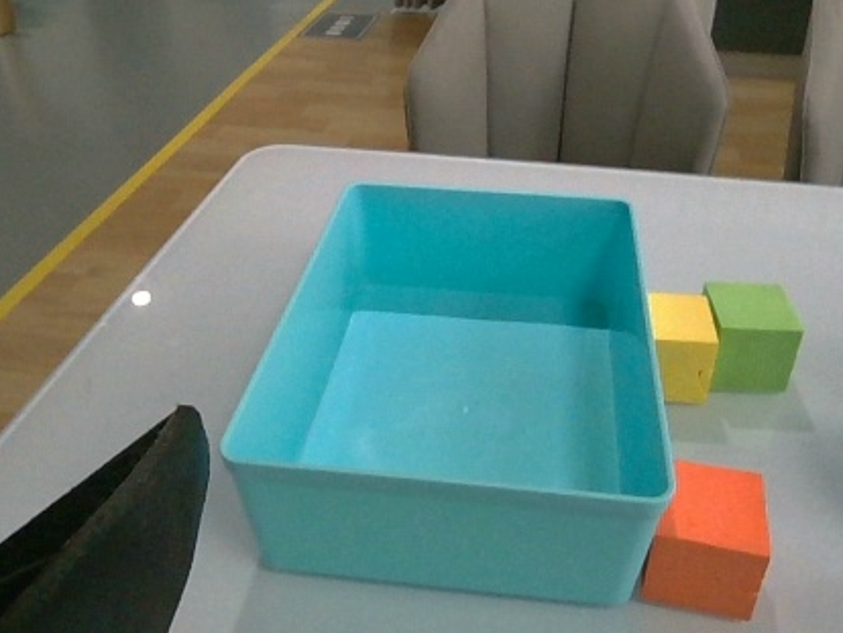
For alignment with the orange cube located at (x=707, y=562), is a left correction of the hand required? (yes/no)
No

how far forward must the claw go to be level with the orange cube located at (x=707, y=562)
I'd say 227 mm.

